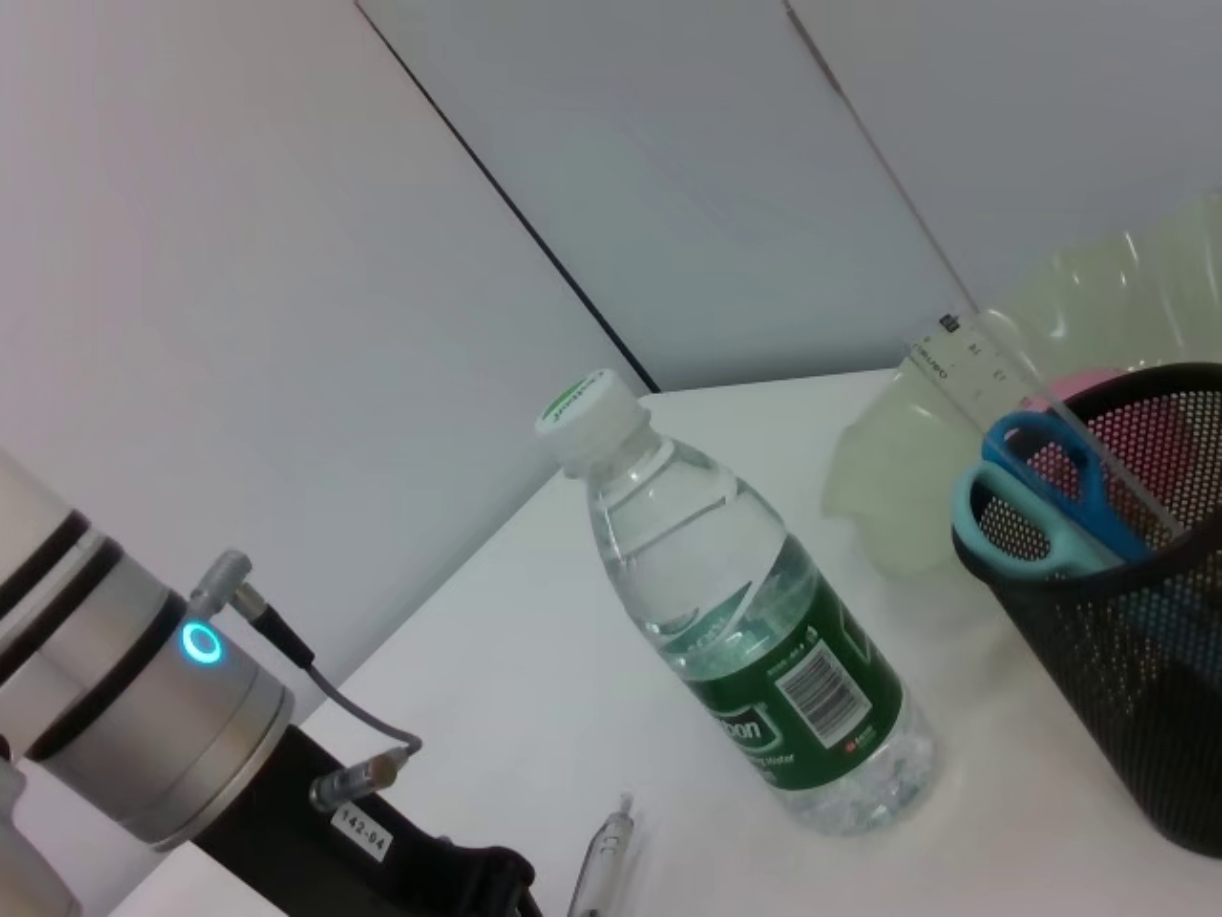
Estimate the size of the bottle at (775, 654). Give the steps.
Real size ≈ 17.9 cm
Edges: (562, 393), (902, 809)
Apparent size = √((902 − 562)² + (809 − 393)²) = 537 px
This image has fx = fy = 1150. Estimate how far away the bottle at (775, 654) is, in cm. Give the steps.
Distance = focal length × real size / apparent size = 1150 × 17.9 / 537 = 38.3 cm
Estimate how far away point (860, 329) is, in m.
0.704
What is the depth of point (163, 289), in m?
0.790
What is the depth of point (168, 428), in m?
0.794
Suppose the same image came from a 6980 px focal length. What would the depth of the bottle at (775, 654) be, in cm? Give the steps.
Distance = focal length × real size / apparent size = 6980 × 17.9 / 537 = 232.7 cm
